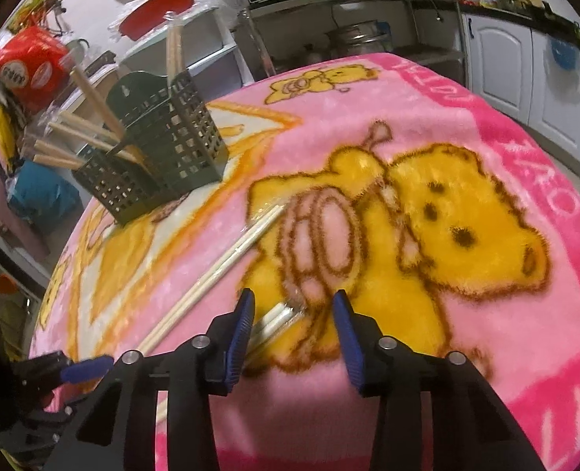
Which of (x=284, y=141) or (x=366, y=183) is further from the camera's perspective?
(x=284, y=141)

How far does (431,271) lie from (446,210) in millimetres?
48

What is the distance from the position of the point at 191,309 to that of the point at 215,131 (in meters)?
0.202

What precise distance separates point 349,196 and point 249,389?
140 mm

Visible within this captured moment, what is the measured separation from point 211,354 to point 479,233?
0.504 feet

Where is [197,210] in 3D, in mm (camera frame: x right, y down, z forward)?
(-91, -25, 223)

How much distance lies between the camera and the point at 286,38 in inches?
33.32

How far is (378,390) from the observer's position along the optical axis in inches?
2.45

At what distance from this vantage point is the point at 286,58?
887 mm

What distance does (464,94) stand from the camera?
215 millimetres

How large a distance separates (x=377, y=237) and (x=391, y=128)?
0.120 meters

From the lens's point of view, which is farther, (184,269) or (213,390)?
(184,269)

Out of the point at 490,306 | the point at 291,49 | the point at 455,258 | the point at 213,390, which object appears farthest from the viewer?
the point at 291,49

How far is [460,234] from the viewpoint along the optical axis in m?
0.118

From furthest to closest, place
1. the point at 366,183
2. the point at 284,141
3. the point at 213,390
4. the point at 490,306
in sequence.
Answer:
the point at 284,141 > the point at 366,183 > the point at 490,306 > the point at 213,390

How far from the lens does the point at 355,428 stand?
79mm

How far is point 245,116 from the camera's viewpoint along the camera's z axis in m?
0.354

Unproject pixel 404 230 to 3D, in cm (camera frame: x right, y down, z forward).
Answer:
(6.9, -0.3, 13.5)

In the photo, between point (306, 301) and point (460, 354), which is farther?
point (306, 301)

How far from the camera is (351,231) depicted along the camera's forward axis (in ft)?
0.488

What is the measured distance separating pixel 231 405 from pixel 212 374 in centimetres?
5.9

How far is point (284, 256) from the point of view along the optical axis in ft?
0.507

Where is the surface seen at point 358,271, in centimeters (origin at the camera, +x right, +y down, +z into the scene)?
(3.8, 2.0, 13.0)
